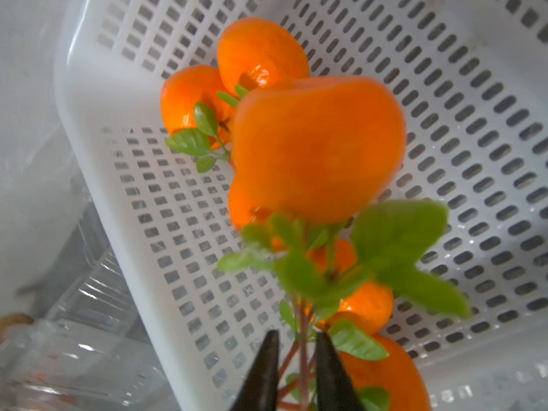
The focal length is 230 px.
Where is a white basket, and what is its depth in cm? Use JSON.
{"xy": [515, 79], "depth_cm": 12.7}
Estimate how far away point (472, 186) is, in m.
0.142
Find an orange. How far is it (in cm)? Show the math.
Location: (262, 57)
Opposite edges: (217, 60), (297, 42)
Span in pixels = sqrt((297 - 217)^2 + (60 - 42)^2) = 82 px
Actual span: about 5.1 cm
Distance = focal length * actual span / span in pixels = 230 * 5.1 / 82 = 14.3 cm
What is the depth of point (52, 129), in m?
0.265
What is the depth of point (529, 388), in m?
0.131
